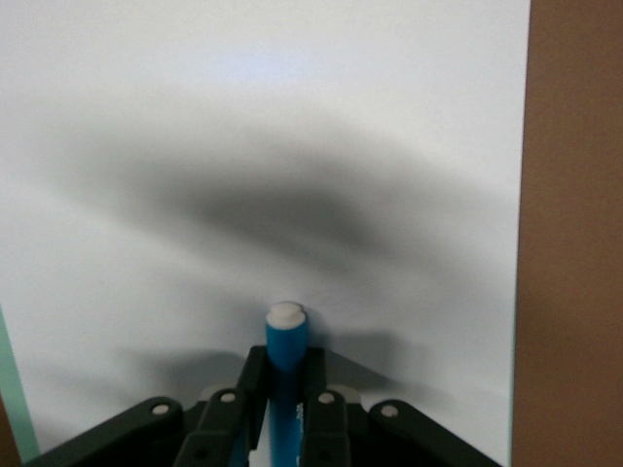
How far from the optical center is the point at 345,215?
0.144m

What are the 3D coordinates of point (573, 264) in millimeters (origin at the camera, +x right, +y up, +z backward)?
(105, -12, -150)

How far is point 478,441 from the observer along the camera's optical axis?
16.7 cm

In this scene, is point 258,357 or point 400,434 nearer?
point 400,434

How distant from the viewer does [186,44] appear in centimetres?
13.1

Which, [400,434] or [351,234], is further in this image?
[351,234]

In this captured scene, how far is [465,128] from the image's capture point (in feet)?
0.451

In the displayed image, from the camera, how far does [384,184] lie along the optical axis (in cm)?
14.2

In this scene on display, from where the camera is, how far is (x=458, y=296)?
15.2 cm

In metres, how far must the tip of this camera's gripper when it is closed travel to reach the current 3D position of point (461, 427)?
0.080

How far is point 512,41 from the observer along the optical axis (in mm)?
131

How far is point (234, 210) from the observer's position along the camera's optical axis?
0.144 m

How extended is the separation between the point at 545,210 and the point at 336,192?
8.2 cm

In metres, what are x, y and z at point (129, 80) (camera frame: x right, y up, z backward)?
(-0.066, 0.056, -0.134)

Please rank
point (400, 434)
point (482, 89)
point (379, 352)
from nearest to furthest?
point (400, 434)
point (482, 89)
point (379, 352)

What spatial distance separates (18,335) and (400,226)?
164 mm

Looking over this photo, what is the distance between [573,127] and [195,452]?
16.3cm

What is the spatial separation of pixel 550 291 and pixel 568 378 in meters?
0.042

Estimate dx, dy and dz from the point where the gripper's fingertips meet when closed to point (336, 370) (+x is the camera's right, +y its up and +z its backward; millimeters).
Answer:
(20, 3, 5)

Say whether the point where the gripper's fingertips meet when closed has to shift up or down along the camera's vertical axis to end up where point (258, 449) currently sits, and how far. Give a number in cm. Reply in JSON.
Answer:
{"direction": "down", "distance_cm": 3.6}

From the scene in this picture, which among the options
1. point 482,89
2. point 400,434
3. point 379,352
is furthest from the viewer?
point 379,352

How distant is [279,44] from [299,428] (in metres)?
0.149

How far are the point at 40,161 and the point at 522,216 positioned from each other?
7.29 inches

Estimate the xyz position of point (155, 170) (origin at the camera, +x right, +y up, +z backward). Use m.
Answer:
(-0.059, 0.024, -0.141)

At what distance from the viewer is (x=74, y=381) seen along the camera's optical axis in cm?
16.1

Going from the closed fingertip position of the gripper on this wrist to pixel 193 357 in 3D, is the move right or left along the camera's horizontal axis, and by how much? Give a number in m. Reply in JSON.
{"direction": "left", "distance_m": 0.040}

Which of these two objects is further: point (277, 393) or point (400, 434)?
point (277, 393)
